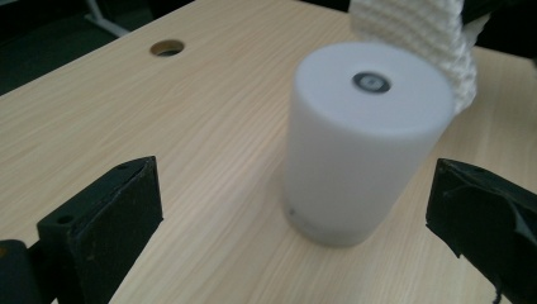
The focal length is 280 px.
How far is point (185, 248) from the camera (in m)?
0.21
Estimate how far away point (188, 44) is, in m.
0.40
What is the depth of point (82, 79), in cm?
34.5
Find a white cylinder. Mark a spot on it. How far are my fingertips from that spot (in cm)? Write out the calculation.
Where the fingertips would meet: pixel (291, 170), depth ≈ 11.4 cm
White cylinder: pixel (371, 112), depth ≈ 12.7 cm
Ahead = object depth − fingertip depth = 12.7 − 11.4 = 1.3 cm
Right of the fingertips ≈ 3.8 cm
Down from the fingertips ≈ -2.6 cm
Total distance = √(ahead² + right² + down²) = √(1.3² + 3.8² + (-2.6)²) = 4.8 cm
